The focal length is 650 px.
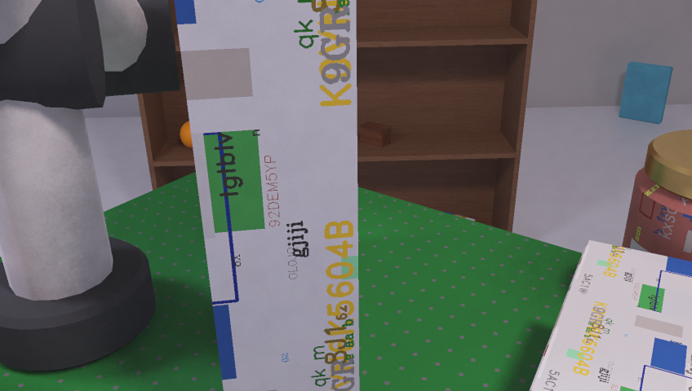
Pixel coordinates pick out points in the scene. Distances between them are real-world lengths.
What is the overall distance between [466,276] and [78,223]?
23.9 centimetres

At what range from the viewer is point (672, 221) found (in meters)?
0.319

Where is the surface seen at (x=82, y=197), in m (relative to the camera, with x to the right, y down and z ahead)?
(-0.138, 0.001, 0.343)

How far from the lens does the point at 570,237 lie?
5.586ft

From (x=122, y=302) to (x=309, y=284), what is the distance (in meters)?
0.147

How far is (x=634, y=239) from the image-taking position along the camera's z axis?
13.59 inches

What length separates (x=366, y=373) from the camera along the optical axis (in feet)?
1.137

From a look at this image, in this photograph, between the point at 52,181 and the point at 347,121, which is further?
the point at 52,181

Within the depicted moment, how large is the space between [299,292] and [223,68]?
94mm

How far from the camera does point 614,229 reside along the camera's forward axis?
5.702 feet

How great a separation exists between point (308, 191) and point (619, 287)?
0.496ft

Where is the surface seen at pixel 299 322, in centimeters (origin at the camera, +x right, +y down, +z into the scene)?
(-1.9, 5.2, 26.6)

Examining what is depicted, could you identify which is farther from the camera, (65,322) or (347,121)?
(65,322)

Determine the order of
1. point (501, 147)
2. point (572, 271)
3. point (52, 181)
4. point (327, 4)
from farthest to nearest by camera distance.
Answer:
point (501, 147) → point (572, 271) → point (52, 181) → point (327, 4)

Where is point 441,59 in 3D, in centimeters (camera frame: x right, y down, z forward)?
(22.9, -32.4, 156.0)

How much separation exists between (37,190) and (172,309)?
0.116 metres

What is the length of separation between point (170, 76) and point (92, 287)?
7.00 inches

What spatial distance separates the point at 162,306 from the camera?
0.404 metres

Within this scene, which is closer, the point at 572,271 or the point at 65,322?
the point at 65,322

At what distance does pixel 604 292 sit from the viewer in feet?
0.944

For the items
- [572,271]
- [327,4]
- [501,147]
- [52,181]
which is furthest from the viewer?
[501,147]

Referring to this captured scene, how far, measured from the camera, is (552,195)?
1930 mm

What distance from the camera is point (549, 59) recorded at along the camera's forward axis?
257.6 centimetres
